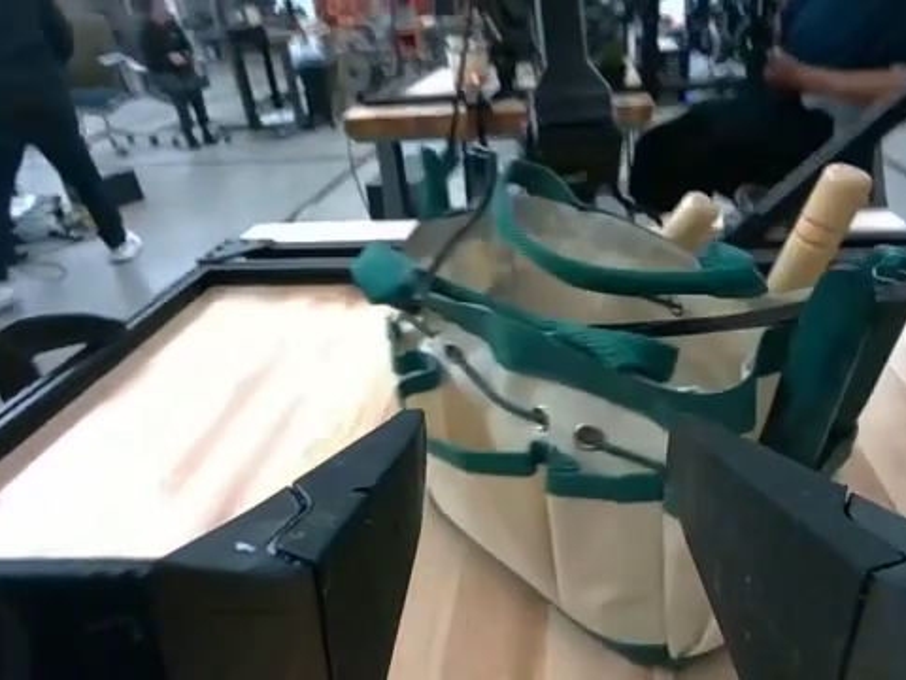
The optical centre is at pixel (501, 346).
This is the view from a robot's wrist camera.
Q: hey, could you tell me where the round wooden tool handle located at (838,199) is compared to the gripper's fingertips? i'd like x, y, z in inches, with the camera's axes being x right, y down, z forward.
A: 4.3, -2.8, 4.1
